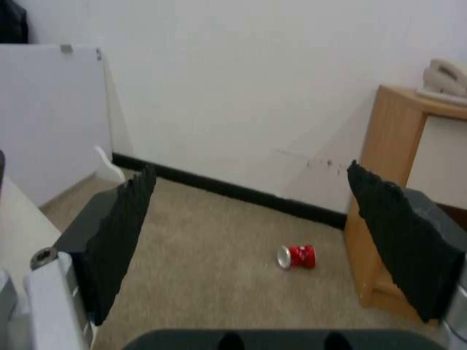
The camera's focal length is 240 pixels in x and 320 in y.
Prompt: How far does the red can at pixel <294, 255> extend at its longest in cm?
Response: 12.2 cm

